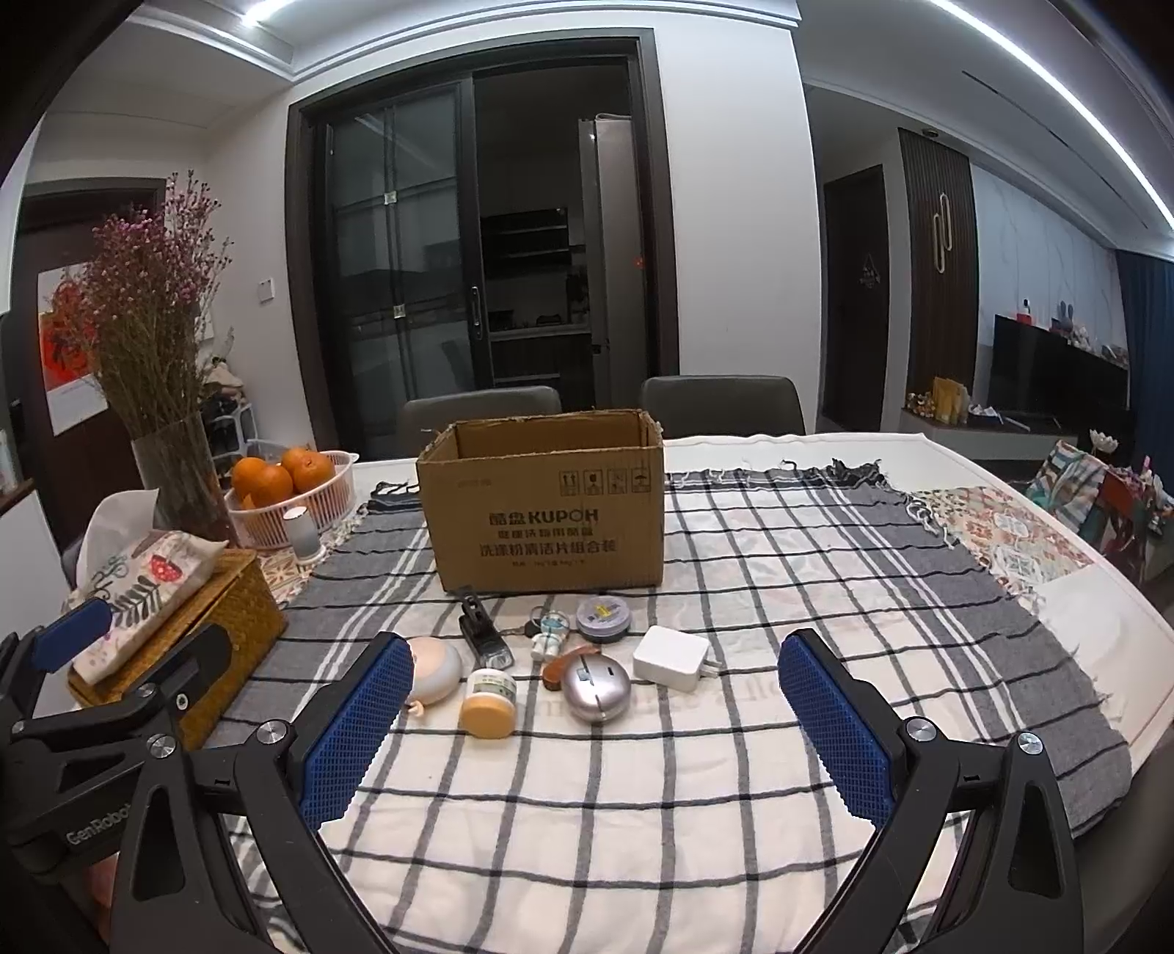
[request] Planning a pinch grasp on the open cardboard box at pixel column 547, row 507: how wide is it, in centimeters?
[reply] approximately 22.8 centimeters
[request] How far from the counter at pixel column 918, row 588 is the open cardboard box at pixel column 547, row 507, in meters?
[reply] approximately 0.411 meters
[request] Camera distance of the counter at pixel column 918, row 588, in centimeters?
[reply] approximately 40.2 centimeters
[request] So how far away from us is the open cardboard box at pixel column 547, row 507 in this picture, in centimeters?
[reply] approximately 41.3 centimeters
